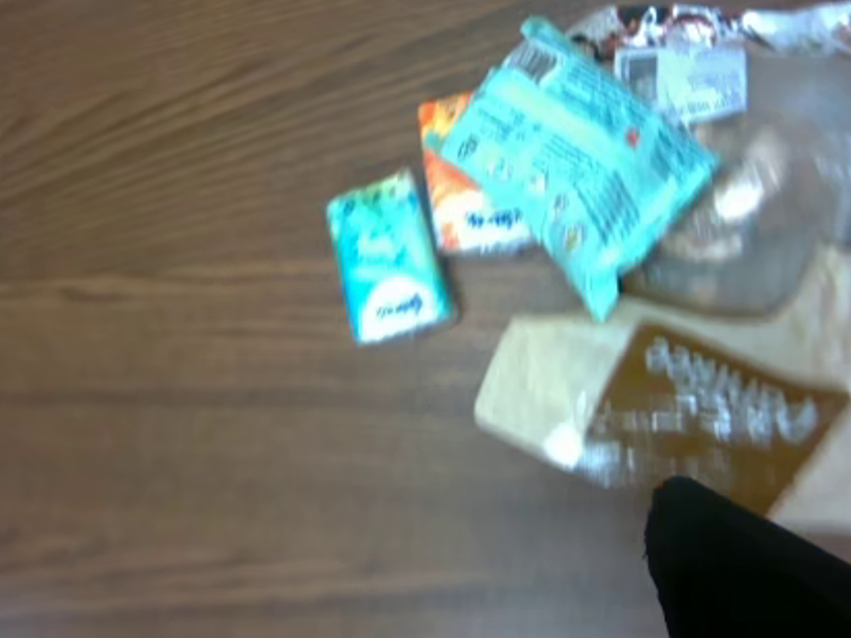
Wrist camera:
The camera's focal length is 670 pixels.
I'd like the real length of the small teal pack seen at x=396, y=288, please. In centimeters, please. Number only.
7.5
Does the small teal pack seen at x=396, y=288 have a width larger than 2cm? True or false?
True
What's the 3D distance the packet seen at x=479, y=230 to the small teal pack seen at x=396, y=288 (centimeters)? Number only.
4.8
